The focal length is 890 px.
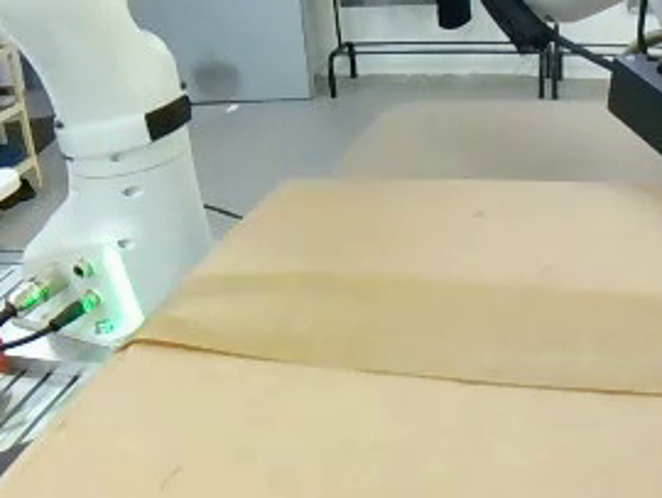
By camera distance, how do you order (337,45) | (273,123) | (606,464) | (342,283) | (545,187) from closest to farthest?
(606,464), (342,283), (545,187), (273,123), (337,45)

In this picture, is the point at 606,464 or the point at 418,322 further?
the point at 418,322

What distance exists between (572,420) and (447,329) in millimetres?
55

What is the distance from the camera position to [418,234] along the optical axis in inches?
12.49

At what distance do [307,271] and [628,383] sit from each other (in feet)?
0.394

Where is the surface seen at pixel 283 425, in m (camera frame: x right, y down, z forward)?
(-0.013, 0.044, 0.218)

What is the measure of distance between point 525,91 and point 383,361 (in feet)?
11.919

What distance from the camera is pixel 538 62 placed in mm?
3737

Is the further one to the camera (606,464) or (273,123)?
(273,123)

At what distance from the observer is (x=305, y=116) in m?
3.735

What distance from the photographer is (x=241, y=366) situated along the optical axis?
0.246 meters

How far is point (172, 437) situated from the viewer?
0.218m

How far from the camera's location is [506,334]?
0.247 meters

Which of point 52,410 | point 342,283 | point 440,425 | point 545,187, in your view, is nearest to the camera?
point 440,425

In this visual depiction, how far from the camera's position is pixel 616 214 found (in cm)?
31.9

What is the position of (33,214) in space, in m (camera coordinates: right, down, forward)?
(-1.117, -0.141, 3.160)

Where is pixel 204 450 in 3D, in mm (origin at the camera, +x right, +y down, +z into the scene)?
(-32, 49, 212)

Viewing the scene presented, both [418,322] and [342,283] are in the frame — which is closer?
[418,322]

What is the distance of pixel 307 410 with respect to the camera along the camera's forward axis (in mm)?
223

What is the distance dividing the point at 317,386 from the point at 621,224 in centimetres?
14.2

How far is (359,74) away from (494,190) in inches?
153.30

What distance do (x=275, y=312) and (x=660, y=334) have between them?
0.383ft

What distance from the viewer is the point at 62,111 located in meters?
0.683
